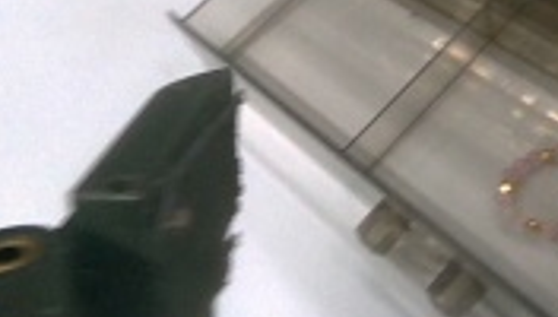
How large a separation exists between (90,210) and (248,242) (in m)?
0.14

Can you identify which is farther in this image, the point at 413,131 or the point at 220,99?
the point at 413,131

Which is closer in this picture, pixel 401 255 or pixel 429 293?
pixel 429 293

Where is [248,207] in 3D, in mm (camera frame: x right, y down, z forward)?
(-8, 15, 216)

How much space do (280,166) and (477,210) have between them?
6.3 cm

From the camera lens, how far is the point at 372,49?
231 millimetres

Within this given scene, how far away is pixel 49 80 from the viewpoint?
0.27 m

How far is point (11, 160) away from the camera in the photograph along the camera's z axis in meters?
0.26

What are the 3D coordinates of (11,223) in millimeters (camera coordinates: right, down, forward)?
(-88, 21, 244)

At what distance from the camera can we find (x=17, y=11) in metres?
0.30

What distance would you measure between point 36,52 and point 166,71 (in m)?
0.06

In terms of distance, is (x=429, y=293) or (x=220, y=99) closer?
(x=220, y=99)

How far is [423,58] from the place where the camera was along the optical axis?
8.73 inches

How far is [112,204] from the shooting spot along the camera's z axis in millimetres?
72

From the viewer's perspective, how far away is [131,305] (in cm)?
7.5

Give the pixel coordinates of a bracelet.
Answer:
[553, 198]

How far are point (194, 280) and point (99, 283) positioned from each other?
0.01 metres

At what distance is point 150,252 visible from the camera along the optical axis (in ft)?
0.23

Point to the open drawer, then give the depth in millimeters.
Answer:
[435,166], 201 millimeters
